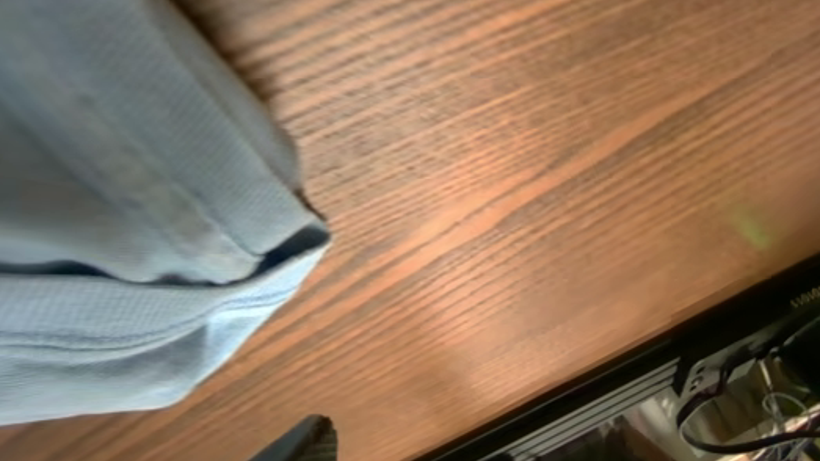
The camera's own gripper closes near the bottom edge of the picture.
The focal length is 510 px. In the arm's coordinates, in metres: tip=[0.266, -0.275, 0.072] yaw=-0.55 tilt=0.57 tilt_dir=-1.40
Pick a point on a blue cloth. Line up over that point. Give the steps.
Blue cloth: at (148, 237)
Where the gripper would land: (357, 174)
Gap right in the image ~ -0.043 m
Gap up in the image ~ 0.025 m (measured parallel to the ground, though from here the point appears below the landing spot)
Image right, in the arm's axes = (cos(yaw), sin(yaw)) = (cos(-0.55), sin(-0.55)) = (0.853, -0.523)
Image up, in the arm's axes = (-sin(yaw), cos(yaw)) = (0.523, 0.853)
Move = gap right * image right + gap up * image up = -0.043 * (0.853, -0.523) + 0.025 * (0.523, 0.853) = (-0.024, 0.044) m
New position = tip + move = (0.266, -0.275) + (-0.024, 0.044) = (0.242, -0.231) m
Distance to move = sqrt((-0.024)**2 + 0.044**2) = 0.050 m
Lined up before the move (within 0.02 m)? 0.050 >= 0.02, so no
